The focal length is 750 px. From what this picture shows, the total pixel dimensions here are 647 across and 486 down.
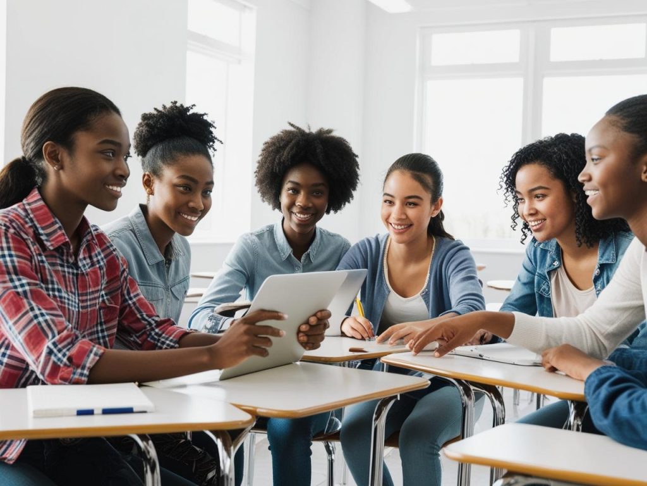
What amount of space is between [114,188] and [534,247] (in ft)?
4.54

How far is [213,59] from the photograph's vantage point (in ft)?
23.2

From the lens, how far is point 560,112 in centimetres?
781

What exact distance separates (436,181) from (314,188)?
0.46 m

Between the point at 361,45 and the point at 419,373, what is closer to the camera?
the point at 419,373

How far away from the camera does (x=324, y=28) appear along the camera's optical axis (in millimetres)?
8289

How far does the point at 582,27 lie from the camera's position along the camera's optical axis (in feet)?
25.3

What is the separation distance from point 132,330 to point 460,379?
32.9 inches

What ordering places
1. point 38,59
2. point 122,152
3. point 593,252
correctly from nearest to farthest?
1. point 122,152
2. point 593,252
3. point 38,59

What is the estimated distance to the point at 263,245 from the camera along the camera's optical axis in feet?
9.11

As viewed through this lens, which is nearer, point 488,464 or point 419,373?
point 488,464

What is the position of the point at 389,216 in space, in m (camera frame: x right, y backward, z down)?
(0.24, -2.72, -0.10)

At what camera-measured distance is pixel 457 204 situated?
27.2ft

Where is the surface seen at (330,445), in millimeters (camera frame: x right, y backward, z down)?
(24, -2441, 656)

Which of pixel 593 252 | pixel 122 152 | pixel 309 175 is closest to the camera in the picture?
pixel 122 152

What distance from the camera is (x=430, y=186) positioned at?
8.97 feet

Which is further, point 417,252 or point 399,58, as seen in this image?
point 399,58

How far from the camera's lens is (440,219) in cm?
284

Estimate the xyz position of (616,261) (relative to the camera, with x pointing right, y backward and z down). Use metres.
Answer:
(0.88, -2.24, 0.05)

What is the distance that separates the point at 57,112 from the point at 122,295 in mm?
460

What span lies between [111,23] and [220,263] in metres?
2.31

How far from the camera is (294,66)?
805 cm

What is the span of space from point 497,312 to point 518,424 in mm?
660
